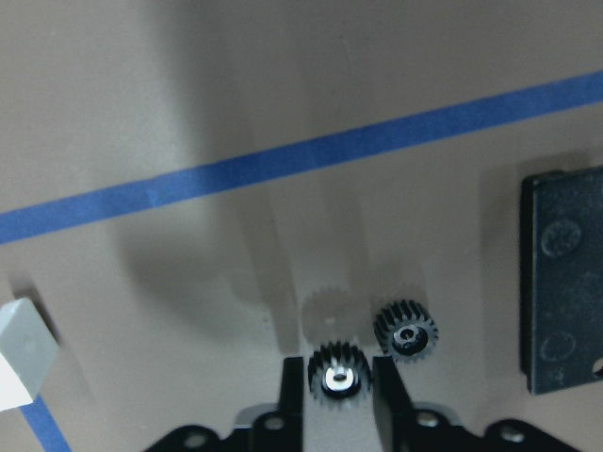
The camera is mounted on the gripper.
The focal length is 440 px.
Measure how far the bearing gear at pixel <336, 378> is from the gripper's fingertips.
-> 0.1 in
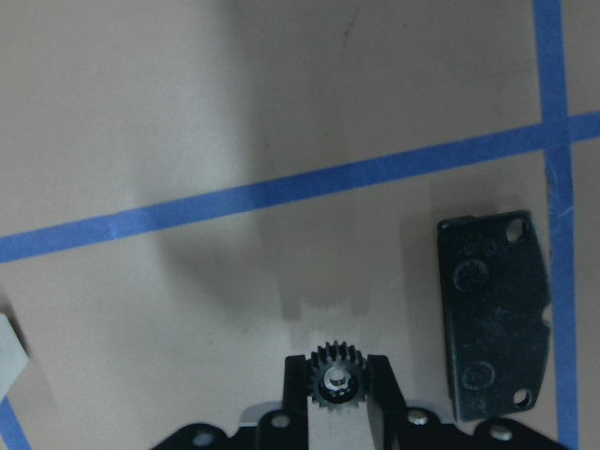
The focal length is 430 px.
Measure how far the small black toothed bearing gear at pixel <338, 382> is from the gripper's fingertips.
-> 0.3 in
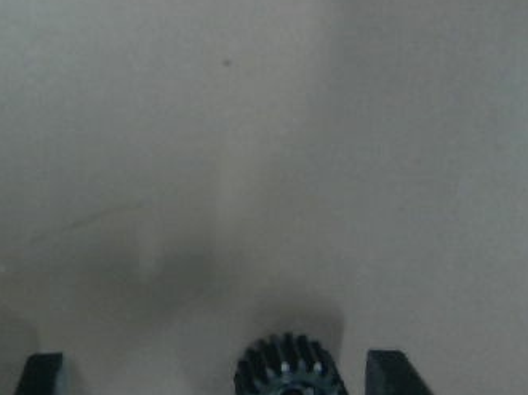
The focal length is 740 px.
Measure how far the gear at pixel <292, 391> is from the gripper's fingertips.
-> 0.7 in
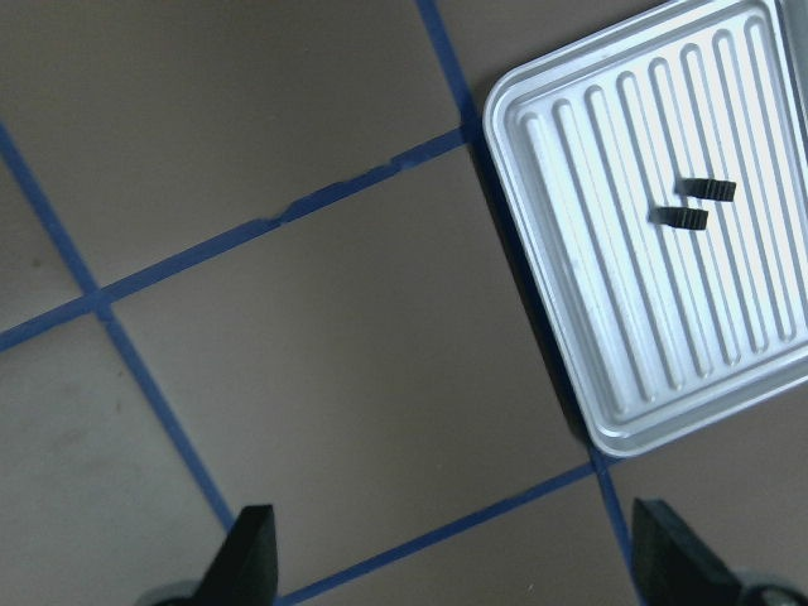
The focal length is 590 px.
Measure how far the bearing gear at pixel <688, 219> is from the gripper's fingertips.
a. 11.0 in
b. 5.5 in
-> a
